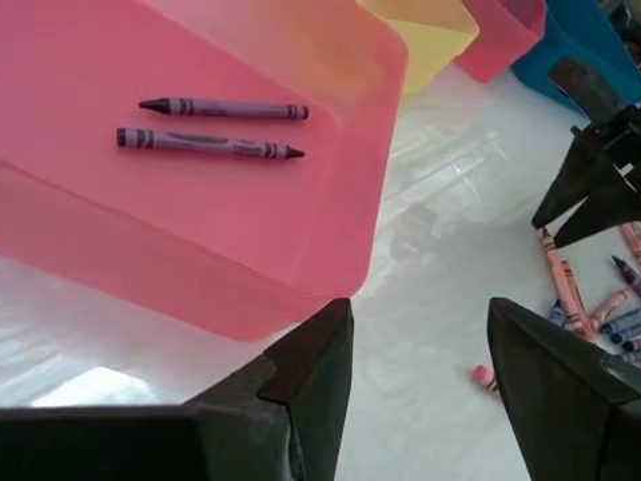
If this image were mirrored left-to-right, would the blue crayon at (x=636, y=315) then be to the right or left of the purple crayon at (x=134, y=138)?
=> left
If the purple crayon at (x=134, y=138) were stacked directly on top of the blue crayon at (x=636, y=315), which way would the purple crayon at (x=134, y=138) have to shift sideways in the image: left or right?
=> right
